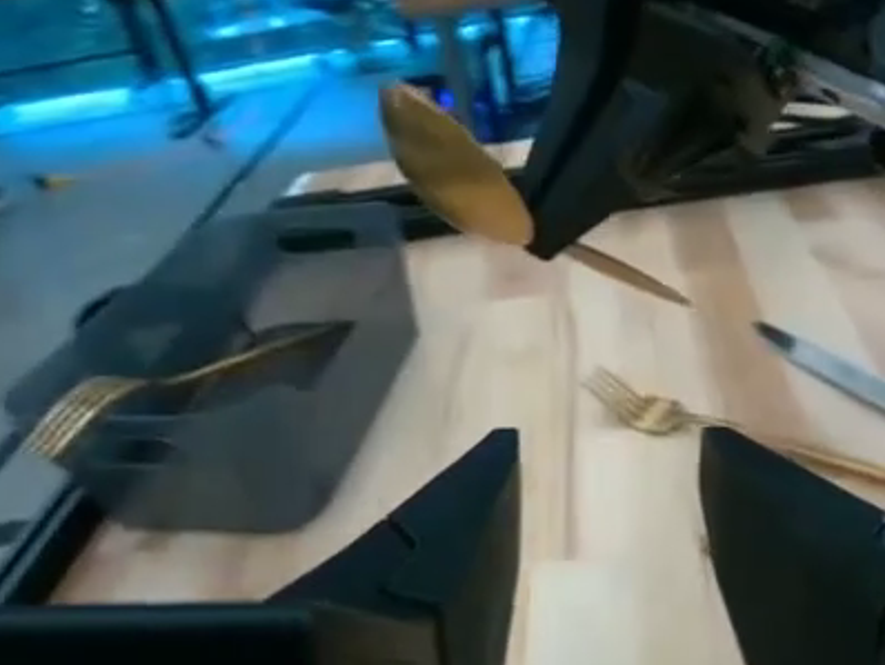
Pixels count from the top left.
Prompt: If a crop mistakenly cut the thin fork located at x=654, y=414 out of the photo, which half was removed, left or right?
a. right
b. left
Response: a

Prompt: If a divider is placed between the gold spoon located at x=461, y=185 and the thin fork located at x=654, y=414, on which side of it in the image does the gold spoon located at x=461, y=185 end up, right or left?
a. right
b. left
Response: b

Prompt: Which would a tape measure from the camera show a bigger reading for, the thin fork located at x=654, y=414 or the gold spoon located at x=461, y=185?
a. the gold spoon
b. the thin fork
Response: b

Prompt: Suppose the thin fork located at x=654, y=414 and the gold spoon located at x=461, y=185 traded spots. Would the thin fork located at x=654, y=414 then be nearer the camera than the gold spoon located at x=461, y=185?
a. no
b. yes
Response: b

